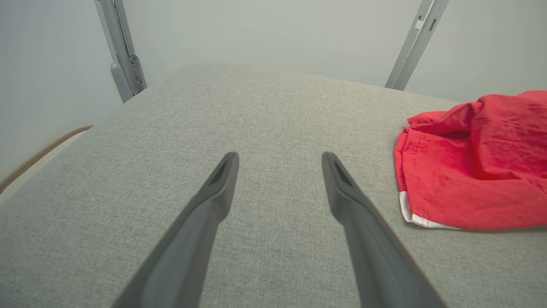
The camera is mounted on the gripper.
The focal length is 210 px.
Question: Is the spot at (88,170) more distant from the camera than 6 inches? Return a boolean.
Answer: true

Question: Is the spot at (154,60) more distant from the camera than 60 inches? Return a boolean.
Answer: false

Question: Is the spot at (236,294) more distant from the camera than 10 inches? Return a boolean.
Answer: false

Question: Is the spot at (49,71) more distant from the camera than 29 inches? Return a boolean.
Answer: false

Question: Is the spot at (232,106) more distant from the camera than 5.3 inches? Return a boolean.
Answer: true

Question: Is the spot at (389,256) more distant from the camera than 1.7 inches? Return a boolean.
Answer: true

